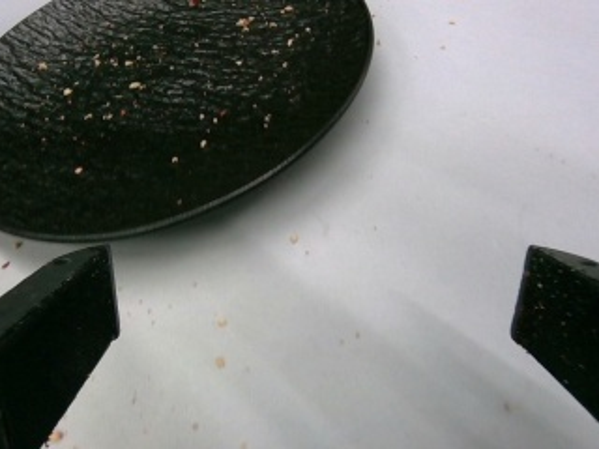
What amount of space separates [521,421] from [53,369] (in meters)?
0.114

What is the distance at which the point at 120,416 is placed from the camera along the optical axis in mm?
123

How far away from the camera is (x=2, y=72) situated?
208 millimetres

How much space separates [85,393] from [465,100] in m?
0.186

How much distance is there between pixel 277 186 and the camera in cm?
16.6

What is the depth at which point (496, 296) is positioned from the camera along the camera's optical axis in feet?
0.429

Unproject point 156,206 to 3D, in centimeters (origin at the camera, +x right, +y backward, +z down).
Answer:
(-5.1, -14.2, -0.6)

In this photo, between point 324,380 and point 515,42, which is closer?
point 324,380

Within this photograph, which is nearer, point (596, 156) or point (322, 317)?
point (322, 317)

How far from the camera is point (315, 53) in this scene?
7.30 inches

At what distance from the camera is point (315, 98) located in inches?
6.49

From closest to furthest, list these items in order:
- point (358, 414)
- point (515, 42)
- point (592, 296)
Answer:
point (592, 296) < point (358, 414) < point (515, 42)

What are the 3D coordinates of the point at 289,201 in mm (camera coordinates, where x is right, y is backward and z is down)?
(-4, -161, -9)

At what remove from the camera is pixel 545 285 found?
0.262 feet

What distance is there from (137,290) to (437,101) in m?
0.147

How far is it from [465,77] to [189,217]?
13.9cm

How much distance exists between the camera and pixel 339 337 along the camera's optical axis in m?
0.129

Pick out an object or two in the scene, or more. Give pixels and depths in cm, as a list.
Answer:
- plate [161, 94]: 19.5 cm
